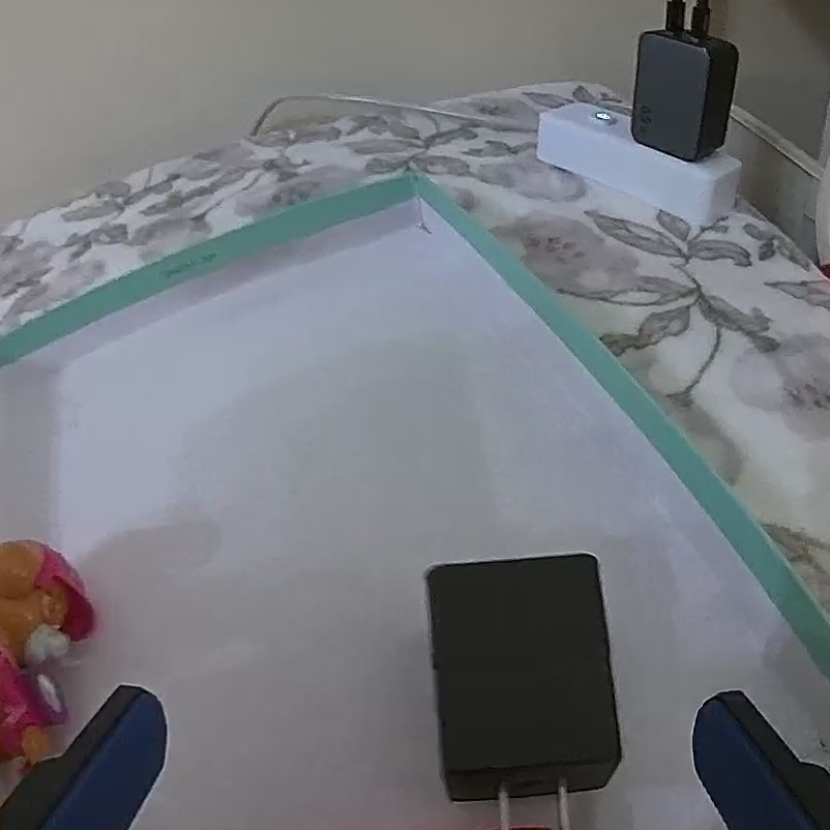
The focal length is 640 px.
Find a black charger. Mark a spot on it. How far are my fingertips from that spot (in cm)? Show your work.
Where the fingertips would meet: at (429, 680), depth: about 12.9 cm
Black charger: at (519, 632), depth: about 13.8 cm
Ahead = object depth - fingertip depth = 13.8 - 12.9 = 0.9 cm
Right of the fingertips: about 2.0 cm
Down from the fingertips: about -0.8 cm
Distance = sqrt(ahead^2 + right^2 + down^2) = sqrt(0.9^2 + 2.0^2 + (-0.8)^2) = 2.3 cm
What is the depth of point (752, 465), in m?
0.198
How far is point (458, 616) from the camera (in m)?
0.142
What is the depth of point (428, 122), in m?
0.392
